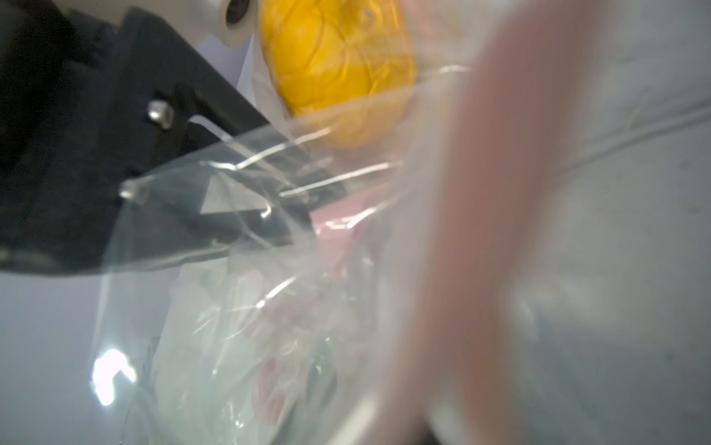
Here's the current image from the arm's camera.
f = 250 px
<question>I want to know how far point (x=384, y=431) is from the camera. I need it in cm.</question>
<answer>6.4 centimetres</answer>
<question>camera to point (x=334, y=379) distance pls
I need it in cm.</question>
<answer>15.6 centimetres</answer>
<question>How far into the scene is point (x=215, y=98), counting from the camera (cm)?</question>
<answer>9.5 centimetres</answer>
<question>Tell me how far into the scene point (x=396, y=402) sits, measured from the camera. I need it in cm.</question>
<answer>6.6 centimetres</answer>
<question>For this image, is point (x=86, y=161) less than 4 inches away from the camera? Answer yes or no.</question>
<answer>Yes</answer>
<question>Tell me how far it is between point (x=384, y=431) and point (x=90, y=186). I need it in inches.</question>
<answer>4.0 inches</answer>
